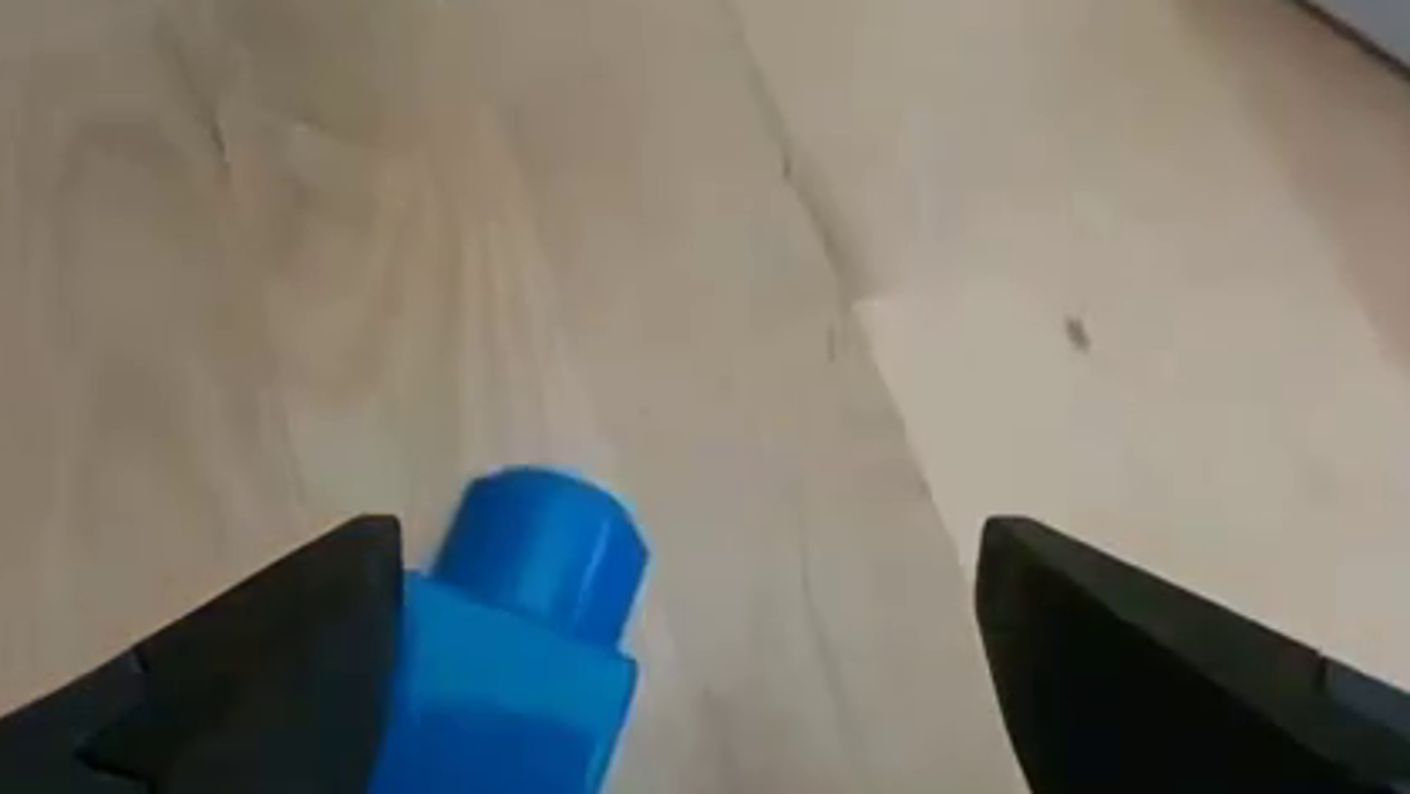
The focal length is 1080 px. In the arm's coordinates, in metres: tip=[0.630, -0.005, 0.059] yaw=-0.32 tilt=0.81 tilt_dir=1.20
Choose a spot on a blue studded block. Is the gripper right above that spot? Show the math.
Blue studded block: pixel (509, 664)
Where the gripper would land: (639, 656)
Error right in the image ≈ -0.018 m
Error up in the image ≈ -0.008 m
Image right, in the arm's axes = (cos(yaw), sin(yaw)) = (cos(-0.32), sin(-0.32)) = (0.949, -0.315)
Image up, in the arm's axes = (-sin(yaw), cos(yaw)) = (0.315, 0.949)
Move = error right × image right + error up × image up = -0.018 × (0.949, -0.315) + (-0.008) × (0.315, 0.949) = (-0.020, -0.002) m
Target = tip + move = (0.630, -0.005) + (-0.020, -0.002) = (0.610, -0.007) m
Length of the move = √((-0.020)² + (-0.002)²) = 0.02010 m
Lined up (within 0.02 m)? 0.02010 ≥ 0.02, so no
